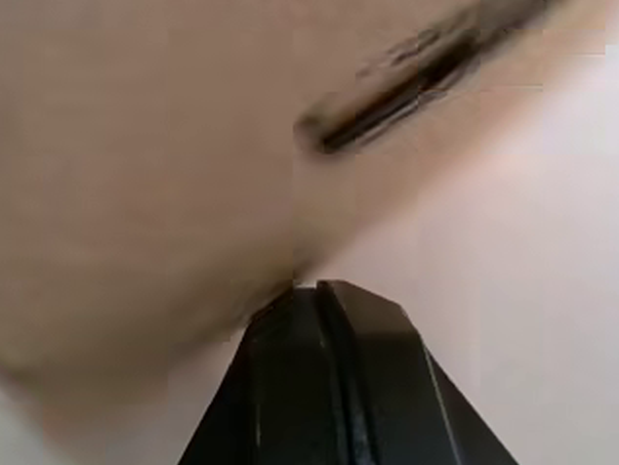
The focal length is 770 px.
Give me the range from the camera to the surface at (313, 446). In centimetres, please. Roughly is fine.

6

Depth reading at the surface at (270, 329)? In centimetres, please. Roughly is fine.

8

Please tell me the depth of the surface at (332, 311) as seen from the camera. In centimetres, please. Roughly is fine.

8

